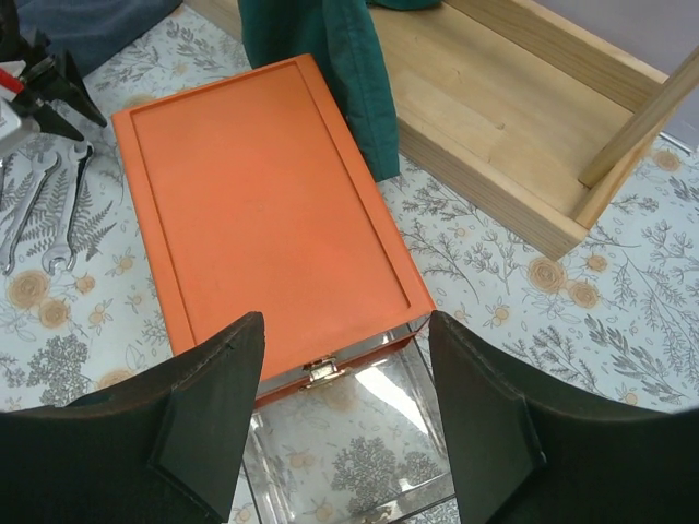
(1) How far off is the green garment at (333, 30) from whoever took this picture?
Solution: approx. 29.6 cm
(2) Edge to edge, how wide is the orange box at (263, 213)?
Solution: approx. 16.1 cm
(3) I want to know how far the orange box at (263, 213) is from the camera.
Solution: approx. 29.7 cm
